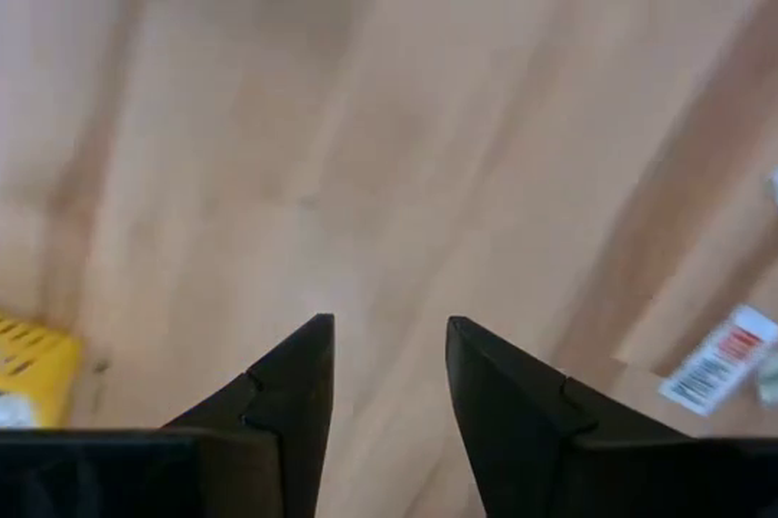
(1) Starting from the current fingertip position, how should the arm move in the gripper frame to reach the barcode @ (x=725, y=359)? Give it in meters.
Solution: 0.188 meters right, 0.078 meters down, 0.120 meters forward
